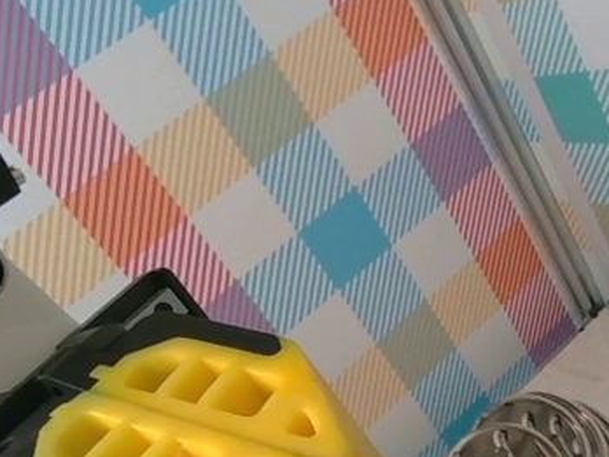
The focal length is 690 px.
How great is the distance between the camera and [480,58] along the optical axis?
81.9 cm

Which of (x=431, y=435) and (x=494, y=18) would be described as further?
(x=431, y=435)

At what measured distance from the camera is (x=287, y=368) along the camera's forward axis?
4.95 inches

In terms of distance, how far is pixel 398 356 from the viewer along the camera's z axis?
0.863 m

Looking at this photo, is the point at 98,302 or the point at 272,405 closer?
the point at 272,405

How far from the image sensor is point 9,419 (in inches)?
5.73

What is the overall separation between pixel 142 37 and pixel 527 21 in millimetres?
391

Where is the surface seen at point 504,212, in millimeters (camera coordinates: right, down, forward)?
(265, -22, 895)

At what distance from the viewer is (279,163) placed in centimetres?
77.9

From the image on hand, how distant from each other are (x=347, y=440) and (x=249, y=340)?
36 millimetres

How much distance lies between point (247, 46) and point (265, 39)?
0.80 inches

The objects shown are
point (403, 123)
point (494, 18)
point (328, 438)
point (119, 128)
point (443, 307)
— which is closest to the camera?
point (328, 438)

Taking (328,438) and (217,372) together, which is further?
(217,372)

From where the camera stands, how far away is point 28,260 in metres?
0.705

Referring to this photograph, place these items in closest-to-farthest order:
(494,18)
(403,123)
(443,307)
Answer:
1. (494,18)
2. (403,123)
3. (443,307)

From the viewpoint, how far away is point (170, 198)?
2.439ft

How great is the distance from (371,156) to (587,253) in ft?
1.094

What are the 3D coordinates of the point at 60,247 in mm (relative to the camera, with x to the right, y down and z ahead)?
(-237, 21, 712)

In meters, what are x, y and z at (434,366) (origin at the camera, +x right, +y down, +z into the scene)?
(0.172, 0.182, 0.885)

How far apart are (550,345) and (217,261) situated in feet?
1.659

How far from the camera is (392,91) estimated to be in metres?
0.816

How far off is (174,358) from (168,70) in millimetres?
627

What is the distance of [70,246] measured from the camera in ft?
2.347
